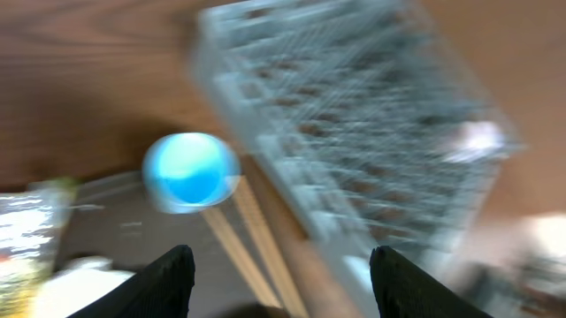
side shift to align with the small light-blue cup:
Left 10.1 cm.
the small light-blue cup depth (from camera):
30.9 cm.
